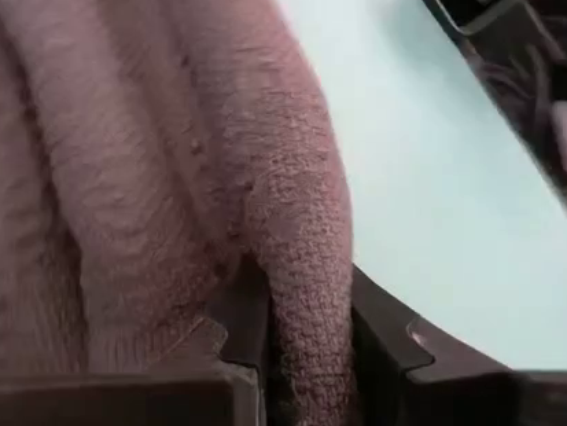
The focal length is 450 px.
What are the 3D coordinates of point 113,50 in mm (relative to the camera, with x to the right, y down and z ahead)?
(-48, -46, 122)

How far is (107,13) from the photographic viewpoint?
0.407 ft

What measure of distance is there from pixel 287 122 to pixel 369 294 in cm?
4.3

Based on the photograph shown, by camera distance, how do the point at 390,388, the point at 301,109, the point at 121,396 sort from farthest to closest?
the point at 301,109
the point at 390,388
the point at 121,396

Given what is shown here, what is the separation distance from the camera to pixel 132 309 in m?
0.107

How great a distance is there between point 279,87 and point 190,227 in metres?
0.042

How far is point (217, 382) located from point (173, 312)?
0.077 m

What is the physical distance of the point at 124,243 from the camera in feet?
0.360

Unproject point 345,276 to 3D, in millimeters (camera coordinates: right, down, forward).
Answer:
(12, 13, 90)

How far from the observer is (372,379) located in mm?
72

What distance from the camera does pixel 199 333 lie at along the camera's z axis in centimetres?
6.9

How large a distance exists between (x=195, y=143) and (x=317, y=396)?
0.070 meters

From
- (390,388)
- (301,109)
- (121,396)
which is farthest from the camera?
(301,109)

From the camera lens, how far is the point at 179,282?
110 millimetres

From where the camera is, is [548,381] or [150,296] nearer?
[548,381]

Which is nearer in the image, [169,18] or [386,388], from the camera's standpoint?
[386,388]

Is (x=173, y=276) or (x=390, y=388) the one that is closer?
(x=390, y=388)

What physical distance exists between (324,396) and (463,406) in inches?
1.47

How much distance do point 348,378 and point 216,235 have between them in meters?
0.050

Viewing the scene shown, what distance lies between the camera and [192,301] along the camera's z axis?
110mm

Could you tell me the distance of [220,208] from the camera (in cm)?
11.4

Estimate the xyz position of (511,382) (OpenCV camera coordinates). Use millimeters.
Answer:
(19, 14, 38)

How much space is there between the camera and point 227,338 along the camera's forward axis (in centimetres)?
6.7
